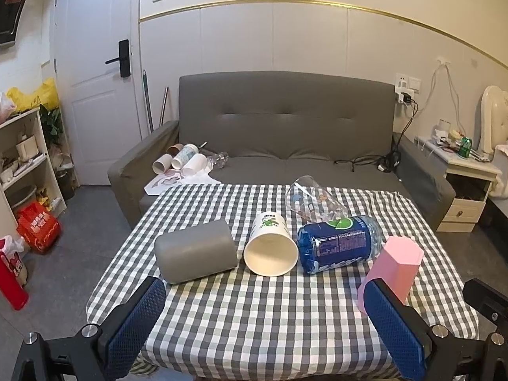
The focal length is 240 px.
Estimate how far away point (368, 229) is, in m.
0.32
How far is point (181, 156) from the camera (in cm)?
111.3
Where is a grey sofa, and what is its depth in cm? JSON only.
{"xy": [289, 126], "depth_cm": 118.2}
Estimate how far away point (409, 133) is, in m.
1.24
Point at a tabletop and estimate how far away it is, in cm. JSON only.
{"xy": [265, 315], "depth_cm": 28.0}
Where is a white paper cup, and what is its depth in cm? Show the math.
Location: (271, 250)
Edge pixels: (249, 237), (298, 254)
Apparent span = sqrt((298 - 249)^2 + (254 - 237)^2) = 52 px
True span: about 7.1 cm
Depth = focal length * true span / apparent span = 240 * 7.1 / 52 = 32.8 cm
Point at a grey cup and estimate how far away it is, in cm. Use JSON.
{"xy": [196, 252], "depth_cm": 29.6}
